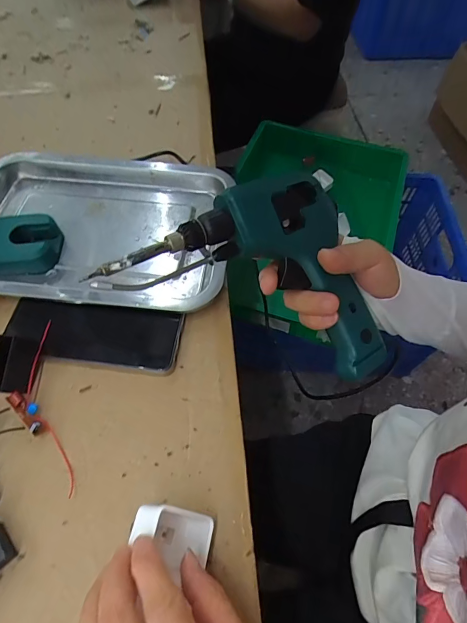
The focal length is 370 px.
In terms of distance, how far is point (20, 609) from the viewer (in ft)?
0.827

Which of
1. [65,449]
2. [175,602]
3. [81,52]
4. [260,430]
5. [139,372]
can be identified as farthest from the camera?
[260,430]

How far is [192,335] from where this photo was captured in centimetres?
36.1

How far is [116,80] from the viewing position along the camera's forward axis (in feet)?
1.909

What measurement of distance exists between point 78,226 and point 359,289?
329 mm

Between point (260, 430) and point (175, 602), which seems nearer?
point (175, 602)

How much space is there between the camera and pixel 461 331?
327 mm

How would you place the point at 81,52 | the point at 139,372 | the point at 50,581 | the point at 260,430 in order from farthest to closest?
the point at 260,430 > the point at 81,52 > the point at 139,372 > the point at 50,581

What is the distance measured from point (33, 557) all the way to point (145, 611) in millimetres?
130

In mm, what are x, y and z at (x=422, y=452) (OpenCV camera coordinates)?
(168, 126, 326)

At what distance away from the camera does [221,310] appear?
37.6cm

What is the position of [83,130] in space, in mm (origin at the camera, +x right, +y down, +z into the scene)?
(-218, -263, 532)

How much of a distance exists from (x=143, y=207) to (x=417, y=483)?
41.3 cm

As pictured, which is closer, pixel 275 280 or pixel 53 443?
pixel 275 280

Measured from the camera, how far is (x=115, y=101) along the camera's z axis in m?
0.562

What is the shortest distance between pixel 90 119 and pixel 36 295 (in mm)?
325

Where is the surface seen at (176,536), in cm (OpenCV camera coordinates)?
(-4.1, 16.3, 26.6)

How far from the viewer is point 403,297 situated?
30.5 centimetres

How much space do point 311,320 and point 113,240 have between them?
0.260 m

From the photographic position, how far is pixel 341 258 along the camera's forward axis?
0.261 m

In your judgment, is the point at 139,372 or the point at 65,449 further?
the point at 139,372

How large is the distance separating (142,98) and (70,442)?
51.5cm

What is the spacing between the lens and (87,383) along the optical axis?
335 mm
